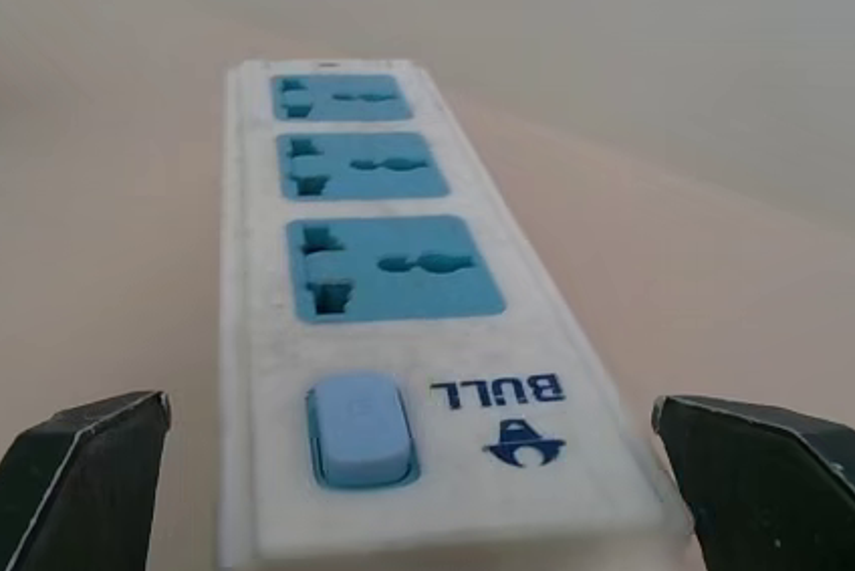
Operator: Which do you think is wider in real life, the blue switch or the power strip?
(A) the blue switch (B) the power strip
Robot: (B) the power strip
Operator: In the camera's frame, what displacement brings the power strip at (x=444, y=491) to where the blue switch at (x=363, y=446) is? Give left/right, up/down and forward/back. Give it in cm.
Robot: left by 0.9 centimeters, up by 0.5 centimeters and forward by 0.1 centimeters
